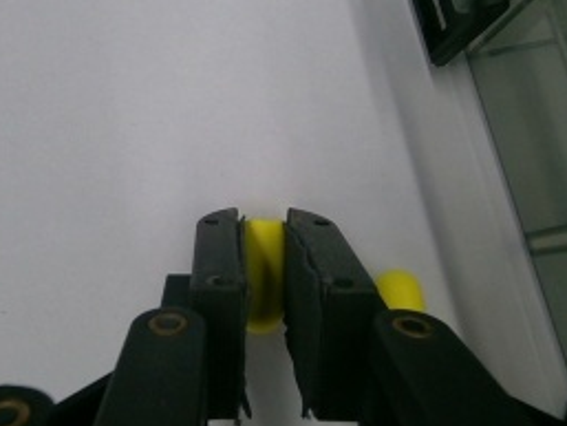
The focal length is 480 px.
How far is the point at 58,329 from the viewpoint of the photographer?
10.5 cm

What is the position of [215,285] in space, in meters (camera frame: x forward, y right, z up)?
(0.070, -0.010, -0.011)

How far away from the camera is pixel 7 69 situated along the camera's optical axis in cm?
11.5

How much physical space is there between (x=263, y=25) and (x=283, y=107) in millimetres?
23

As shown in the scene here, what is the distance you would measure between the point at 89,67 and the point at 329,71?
0.06 meters

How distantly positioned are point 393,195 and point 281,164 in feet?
0.09

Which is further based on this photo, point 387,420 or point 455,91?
point 455,91

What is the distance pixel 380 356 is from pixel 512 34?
87 mm

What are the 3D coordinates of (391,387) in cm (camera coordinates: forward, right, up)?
(6.1, 1.3, -2.1)

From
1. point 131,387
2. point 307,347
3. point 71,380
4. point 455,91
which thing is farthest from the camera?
point 455,91

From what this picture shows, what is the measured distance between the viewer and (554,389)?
11.6 cm

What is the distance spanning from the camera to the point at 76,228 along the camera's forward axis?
4.32 inches

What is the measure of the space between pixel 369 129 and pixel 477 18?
32mm

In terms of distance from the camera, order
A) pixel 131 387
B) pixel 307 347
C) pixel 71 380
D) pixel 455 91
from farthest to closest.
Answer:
pixel 455 91
pixel 71 380
pixel 307 347
pixel 131 387

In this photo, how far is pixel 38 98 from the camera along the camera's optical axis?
114mm

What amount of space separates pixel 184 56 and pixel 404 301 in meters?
0.08

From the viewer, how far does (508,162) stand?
123 mm

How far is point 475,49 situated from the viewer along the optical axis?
121 millimetres

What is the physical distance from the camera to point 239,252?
0.08m

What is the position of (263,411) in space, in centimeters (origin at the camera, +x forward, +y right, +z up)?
(10.8, -0.5, -4.4)

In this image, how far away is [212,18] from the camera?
123 mm

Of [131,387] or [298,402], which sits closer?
[131,387]
